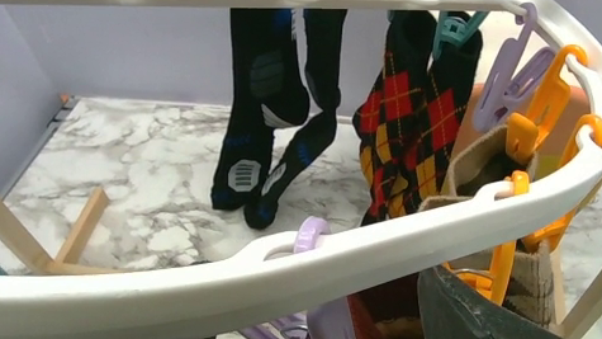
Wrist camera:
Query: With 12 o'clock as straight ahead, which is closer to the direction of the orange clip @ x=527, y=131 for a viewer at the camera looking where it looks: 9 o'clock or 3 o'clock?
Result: 3 o'clock.
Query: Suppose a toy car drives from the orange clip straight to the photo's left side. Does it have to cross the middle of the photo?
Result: Yes.
